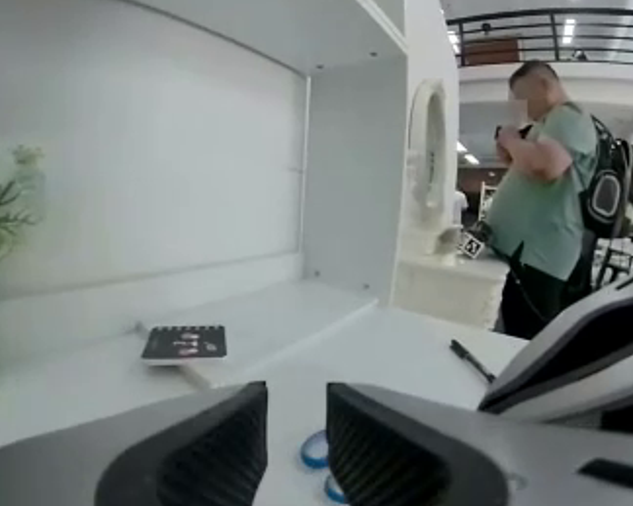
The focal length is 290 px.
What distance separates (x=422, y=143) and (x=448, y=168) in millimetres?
564

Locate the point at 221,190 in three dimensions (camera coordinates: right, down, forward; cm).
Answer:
(-17.3, -11.5, 51.5)

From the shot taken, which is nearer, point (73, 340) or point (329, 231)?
point (73, 340)

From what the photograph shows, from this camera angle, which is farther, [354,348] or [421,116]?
[421,116]

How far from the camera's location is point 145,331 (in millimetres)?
388

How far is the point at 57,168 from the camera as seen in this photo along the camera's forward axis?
0.957 feet

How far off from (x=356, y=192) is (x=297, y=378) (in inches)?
15.90

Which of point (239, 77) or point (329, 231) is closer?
point (239, 77)

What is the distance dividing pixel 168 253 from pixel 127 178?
0.137 meters

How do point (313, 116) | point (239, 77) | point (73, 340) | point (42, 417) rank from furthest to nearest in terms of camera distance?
point (313, 116)
point (239, 77)
point (73, 340)
point (42, 417)

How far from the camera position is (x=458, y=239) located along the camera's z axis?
1253mm

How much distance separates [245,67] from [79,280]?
475mm

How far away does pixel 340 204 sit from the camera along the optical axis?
63.9 cm

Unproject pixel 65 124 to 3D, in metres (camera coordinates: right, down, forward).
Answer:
(-0.324, -0.166, 0.286)

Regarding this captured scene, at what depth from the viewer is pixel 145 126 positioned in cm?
37.8

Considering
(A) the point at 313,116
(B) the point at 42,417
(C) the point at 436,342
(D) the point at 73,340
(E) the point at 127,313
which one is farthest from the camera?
(A) the point at 313,116

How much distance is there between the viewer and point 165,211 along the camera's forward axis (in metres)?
0.432

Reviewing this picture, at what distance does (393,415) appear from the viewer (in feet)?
0.273

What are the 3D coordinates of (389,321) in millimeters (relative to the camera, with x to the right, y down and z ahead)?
(134, 125, 529)

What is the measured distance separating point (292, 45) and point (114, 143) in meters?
0.373

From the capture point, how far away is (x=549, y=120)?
2.877ft

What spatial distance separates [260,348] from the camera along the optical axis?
377 millimetres

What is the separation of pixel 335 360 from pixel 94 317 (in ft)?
1.118
